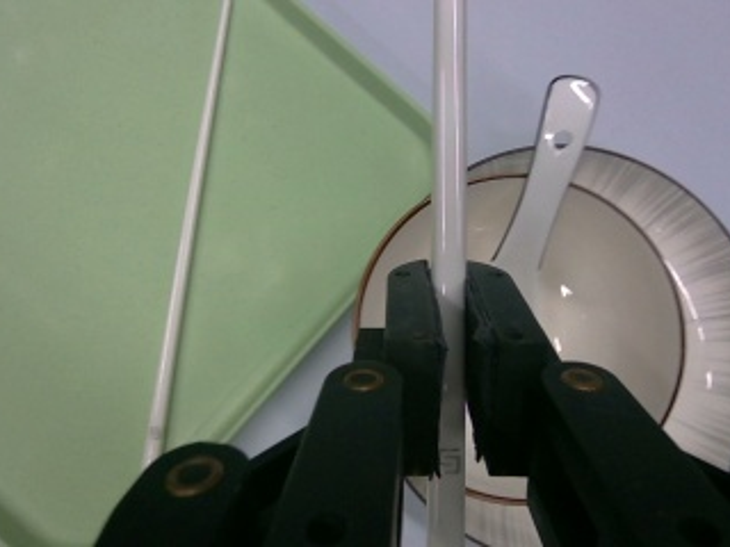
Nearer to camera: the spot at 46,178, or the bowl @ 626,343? the bowl @ 626,343
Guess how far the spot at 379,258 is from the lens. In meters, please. 0.173 meters
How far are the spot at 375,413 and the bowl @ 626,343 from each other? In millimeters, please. 163 millimeters
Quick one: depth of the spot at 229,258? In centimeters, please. 24.3 centimeters
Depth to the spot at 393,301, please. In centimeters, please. 8.9 centimeters
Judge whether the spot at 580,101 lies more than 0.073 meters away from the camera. yes
